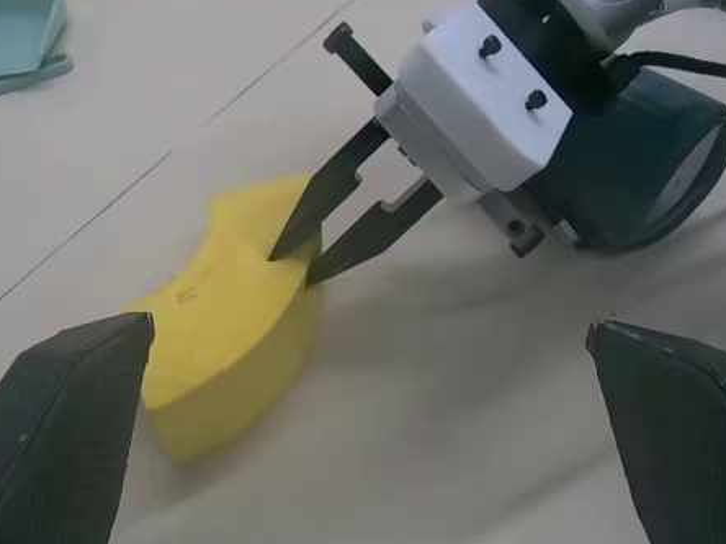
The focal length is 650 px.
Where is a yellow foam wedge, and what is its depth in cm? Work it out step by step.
Position in the image: (221, 321)
Edges: (179, 271), (301, 366)
Span in pixels = √((301 - 179)² + (366 - 271)²) = 155 px
Actual span ≈ 6.5 cm
Distance from the camera = focal length · actual span / span in pixels = 650 · 6.5 / 155 = 27.3 cm
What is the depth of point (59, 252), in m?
0.358
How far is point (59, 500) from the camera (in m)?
0.068
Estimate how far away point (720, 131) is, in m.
0.269
